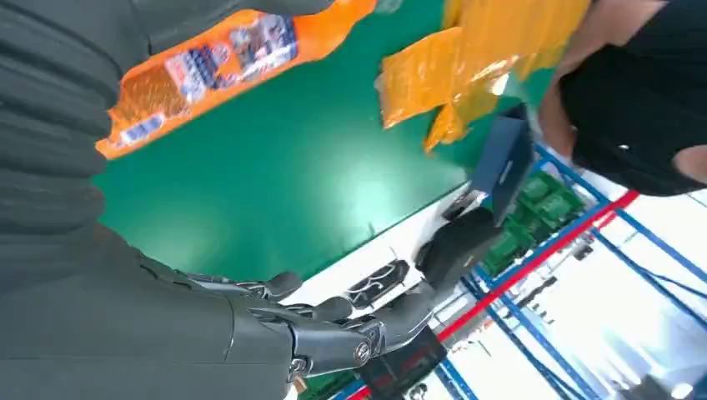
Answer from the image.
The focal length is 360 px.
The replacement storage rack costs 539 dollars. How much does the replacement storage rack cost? The replacement storage rack costs 539 dollars.
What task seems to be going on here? A robot seems to be handling or sorting plastic-wrapped packages at a table.
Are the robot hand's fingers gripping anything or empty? The robot hand's fingers look empty, with nothing held in them.
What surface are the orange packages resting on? A smooth green tabletop
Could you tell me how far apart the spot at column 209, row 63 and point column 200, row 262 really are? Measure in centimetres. about 34.7 cm
